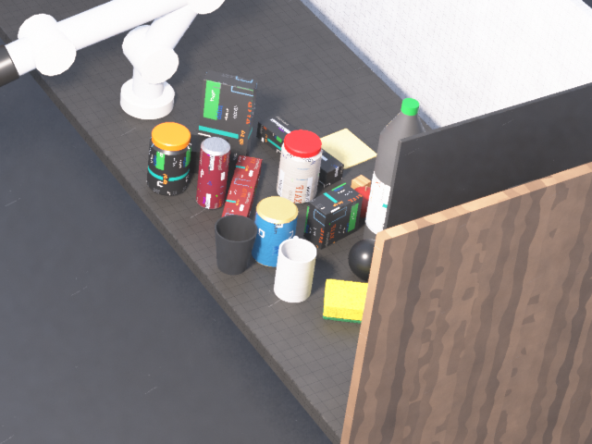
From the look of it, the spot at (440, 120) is 3.97 m from the camera.
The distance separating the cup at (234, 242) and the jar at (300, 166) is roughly 0.25 m.
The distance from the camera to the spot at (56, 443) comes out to 4.09 m.
